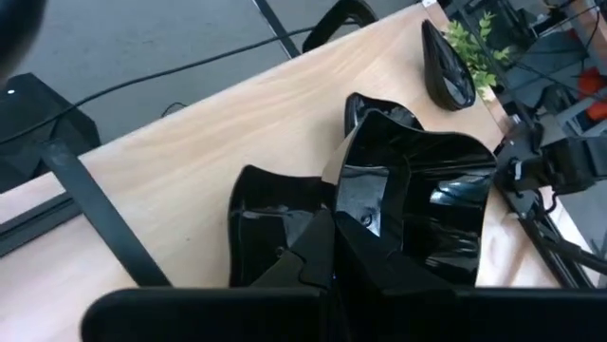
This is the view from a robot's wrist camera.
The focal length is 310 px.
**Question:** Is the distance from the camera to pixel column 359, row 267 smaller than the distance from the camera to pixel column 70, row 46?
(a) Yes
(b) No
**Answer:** a

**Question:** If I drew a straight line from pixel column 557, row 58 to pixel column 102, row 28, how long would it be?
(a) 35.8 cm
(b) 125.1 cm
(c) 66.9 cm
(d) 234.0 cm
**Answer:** d

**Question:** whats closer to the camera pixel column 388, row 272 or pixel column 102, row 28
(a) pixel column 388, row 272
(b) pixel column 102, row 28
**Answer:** a

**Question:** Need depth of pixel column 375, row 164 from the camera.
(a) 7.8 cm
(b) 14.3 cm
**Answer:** b

